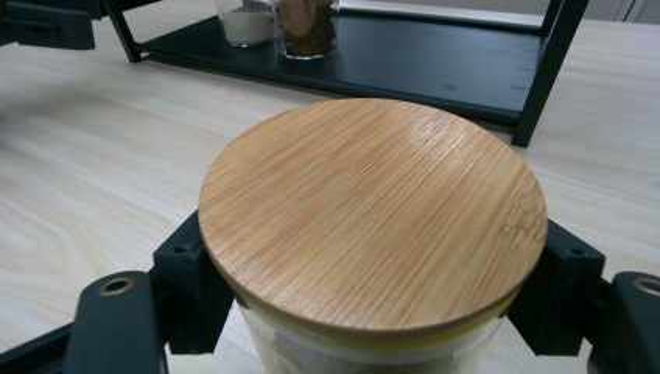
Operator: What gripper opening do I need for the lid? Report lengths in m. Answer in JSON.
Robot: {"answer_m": 0.056}
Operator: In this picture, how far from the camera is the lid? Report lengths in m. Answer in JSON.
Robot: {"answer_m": 0.055}
